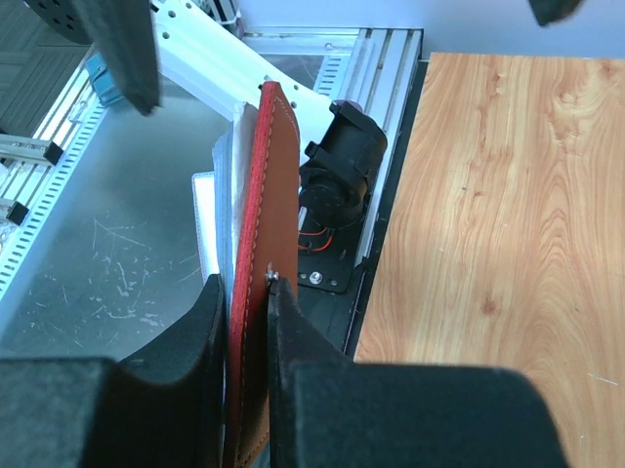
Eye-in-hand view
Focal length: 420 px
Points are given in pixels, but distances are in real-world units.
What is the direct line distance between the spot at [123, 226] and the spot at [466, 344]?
0.441m
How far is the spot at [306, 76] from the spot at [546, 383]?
0.478m
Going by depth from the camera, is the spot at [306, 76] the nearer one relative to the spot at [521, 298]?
No
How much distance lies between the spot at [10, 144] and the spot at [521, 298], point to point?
0.753m
